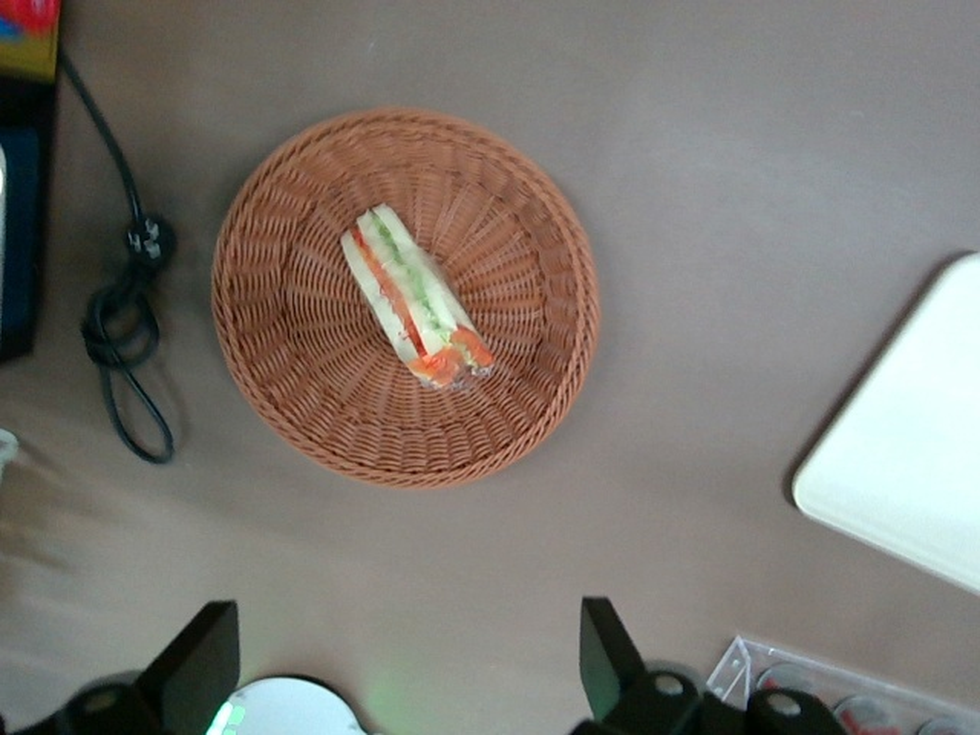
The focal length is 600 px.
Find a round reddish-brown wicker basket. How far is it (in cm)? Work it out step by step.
Location: (291, 307)
Edge pixels: (230, 211), (581, 386)
Size in the image = √((581 - 230)² + (386 - 211)²) = 392 px
True size ≈ 29.8 cm
Depth = focal length × true size / size in the image = 600 × 29.8 / 392 = 45.6 cm
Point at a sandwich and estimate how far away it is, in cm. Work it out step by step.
Location: (414, 299)
Edge pixels: (379, 322), (443, 282)
Size in the image = √((443 - 379)² + (322 - 282)²) = 75 px
True size ≈ 5.6 cm
Depth = focal length × true size / size in the image = 600 × 5.6 / 75 = 44.8 cm
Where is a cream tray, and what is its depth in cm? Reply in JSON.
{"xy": [921, 444], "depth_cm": 53.6}
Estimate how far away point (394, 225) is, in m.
0.46
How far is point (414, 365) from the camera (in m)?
0.44
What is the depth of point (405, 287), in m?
0.44
